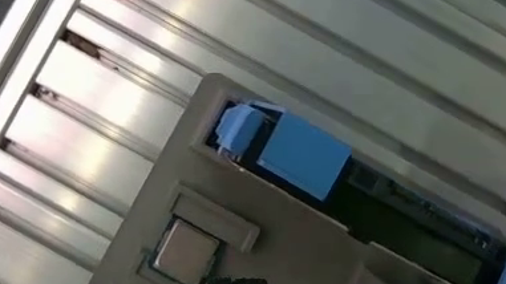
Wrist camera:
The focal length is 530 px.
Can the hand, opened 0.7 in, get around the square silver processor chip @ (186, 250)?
no

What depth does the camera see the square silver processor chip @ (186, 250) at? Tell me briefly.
In camera coordinates, the square silver processor chip @ (186, 250) has a depth of 31.8 cm.

